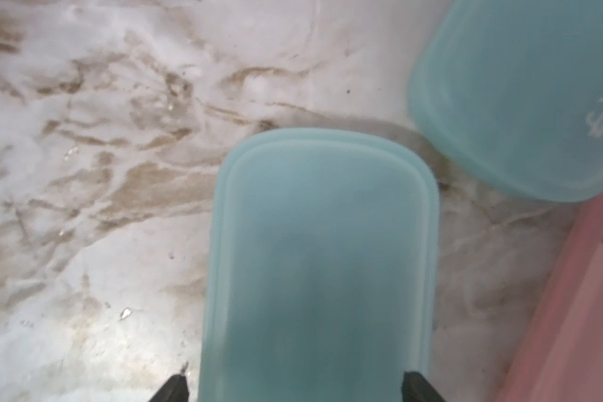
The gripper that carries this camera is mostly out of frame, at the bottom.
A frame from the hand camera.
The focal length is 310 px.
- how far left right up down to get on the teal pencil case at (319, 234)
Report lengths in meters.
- 0.008 m right, 0.030 m up
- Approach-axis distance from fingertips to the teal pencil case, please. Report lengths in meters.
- 0.037 m
